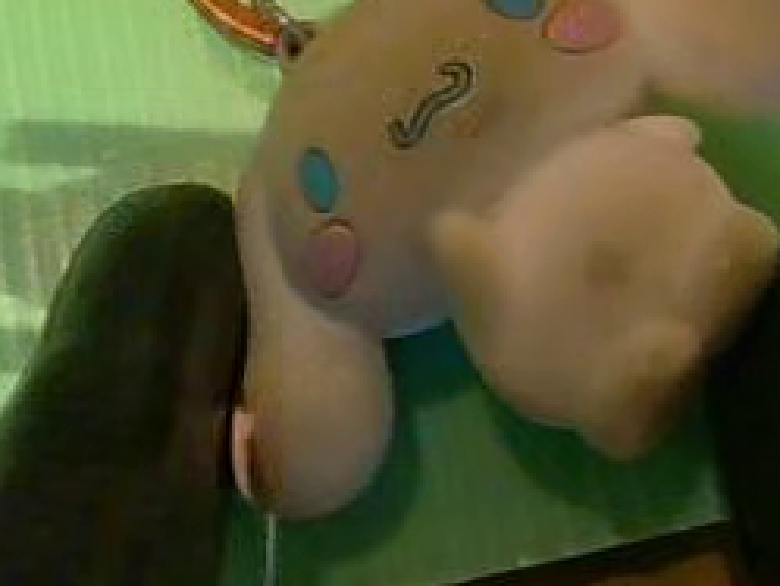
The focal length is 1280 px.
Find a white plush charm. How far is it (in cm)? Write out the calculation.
Location: (468, 158)
Endpoints: (239, 225), (774, 233)
Apparent size = √((774 - 239)² + (233 - 225)²) = 535 px
Real size ≈ 3.7 cm
Distance from the camera = focal length · real size / apparent size = 1280 · 3.7 / 535 = 8.9 cm
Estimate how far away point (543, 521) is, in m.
0.101
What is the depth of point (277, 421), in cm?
8.7
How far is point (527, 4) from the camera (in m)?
0.088
